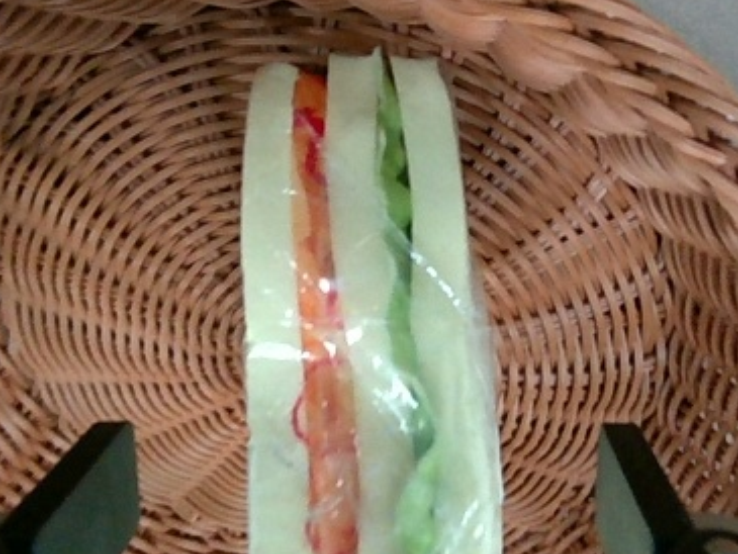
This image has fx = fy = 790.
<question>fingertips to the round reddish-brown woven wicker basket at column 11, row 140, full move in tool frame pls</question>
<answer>Should be 11.1 cm to the left, 5.3 cm up and 7.6 cm forward.</answer>
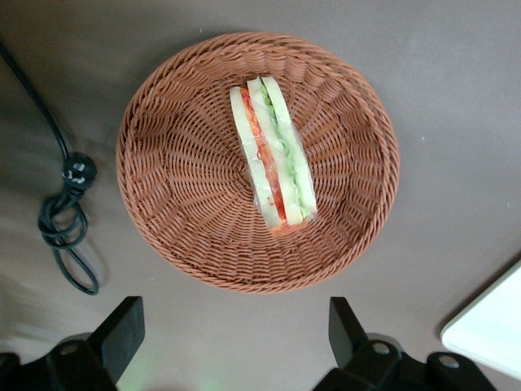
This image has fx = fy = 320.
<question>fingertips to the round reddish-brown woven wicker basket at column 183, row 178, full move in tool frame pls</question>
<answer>Should be 8.0 cm to the left, 4.1 cm up and 22.0 cm forward.</answer>
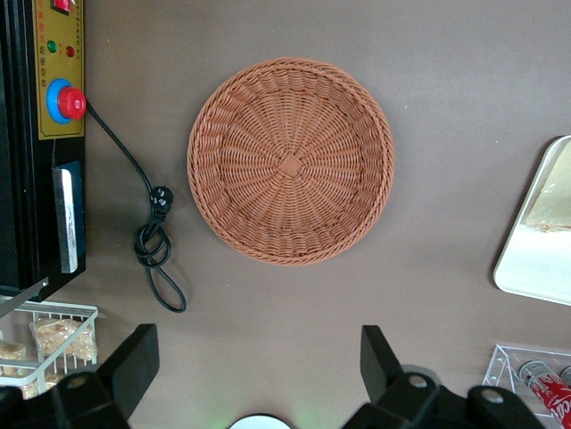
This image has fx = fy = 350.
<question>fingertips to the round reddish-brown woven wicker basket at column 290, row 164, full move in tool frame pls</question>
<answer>Should be 1.8 cm to the right, 7.3 cm up and 37.8 cm forward.</answer>
